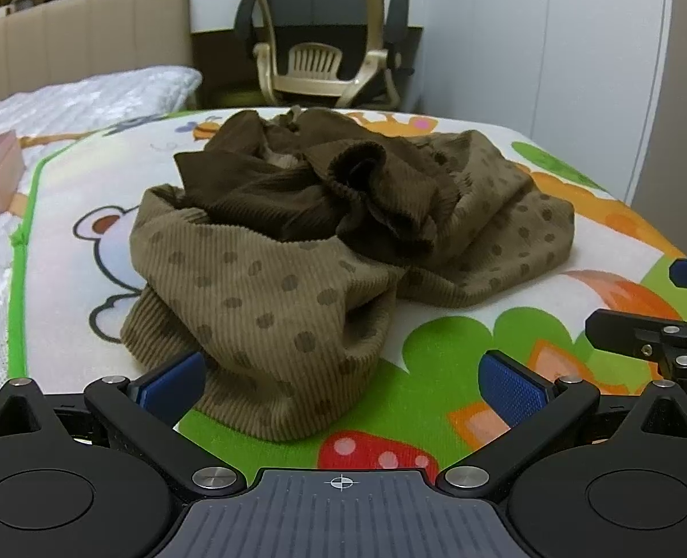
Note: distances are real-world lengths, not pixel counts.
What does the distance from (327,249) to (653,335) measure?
162 millimetres

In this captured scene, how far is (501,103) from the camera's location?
3.832 feet

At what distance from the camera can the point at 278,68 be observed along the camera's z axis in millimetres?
1358

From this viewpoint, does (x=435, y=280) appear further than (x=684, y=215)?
No

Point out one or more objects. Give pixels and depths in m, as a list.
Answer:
- cartoon-print mat (454, 364): 0.244 m

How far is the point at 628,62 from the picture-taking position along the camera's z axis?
0.672 m

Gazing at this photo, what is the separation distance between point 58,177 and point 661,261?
2.253 feet

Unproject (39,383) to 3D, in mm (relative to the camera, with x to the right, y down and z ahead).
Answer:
(-171, 62, 194)

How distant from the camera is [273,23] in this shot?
1303 millimetres

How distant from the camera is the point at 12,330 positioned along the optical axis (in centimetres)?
21.3

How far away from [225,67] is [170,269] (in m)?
1.676

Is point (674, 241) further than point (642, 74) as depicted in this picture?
Yes

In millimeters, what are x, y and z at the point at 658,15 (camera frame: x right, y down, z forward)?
(620, -501, 549)

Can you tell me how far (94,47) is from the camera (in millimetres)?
1153

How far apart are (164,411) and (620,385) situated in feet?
0.824

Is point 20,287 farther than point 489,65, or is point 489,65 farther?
point 489,65

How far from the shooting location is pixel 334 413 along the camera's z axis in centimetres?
20.5

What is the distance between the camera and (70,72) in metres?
1.169
